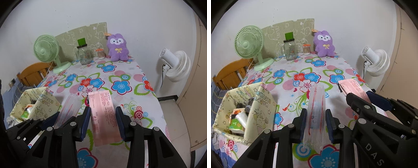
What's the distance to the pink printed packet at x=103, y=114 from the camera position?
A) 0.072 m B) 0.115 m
B
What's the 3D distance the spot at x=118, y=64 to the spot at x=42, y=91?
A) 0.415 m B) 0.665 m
A
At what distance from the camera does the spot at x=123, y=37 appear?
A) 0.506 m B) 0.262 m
A
